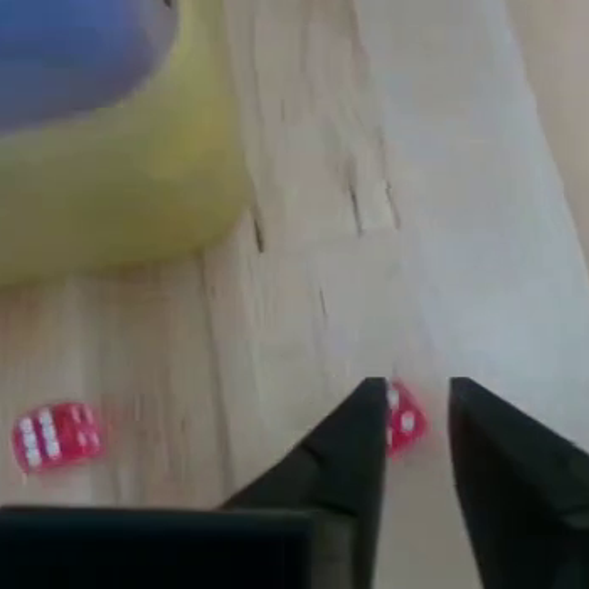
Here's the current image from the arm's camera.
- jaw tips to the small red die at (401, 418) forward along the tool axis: 1.4 cm
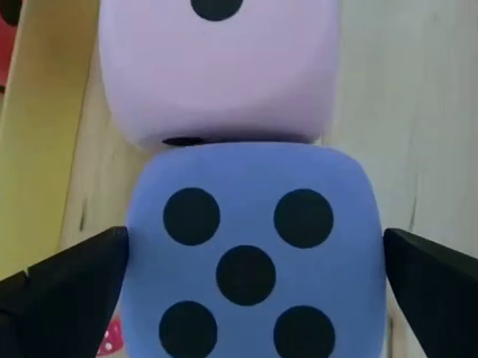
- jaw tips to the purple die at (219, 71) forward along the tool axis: 2.2 cm
